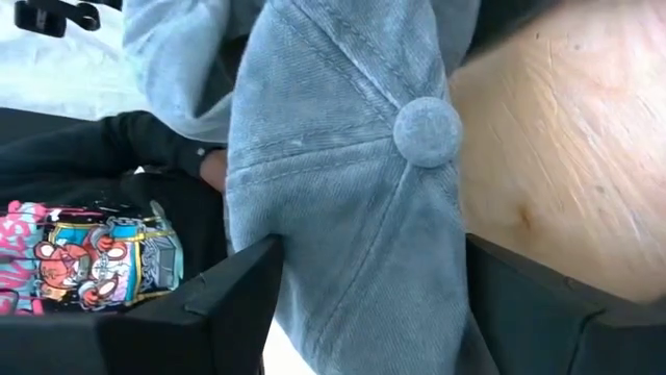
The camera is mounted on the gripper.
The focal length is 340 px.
the faded blue-grey denim cap at <354, 208> relative offset (hand frame) - Left 0.2 in, up 0.6 in and back 0.2 in
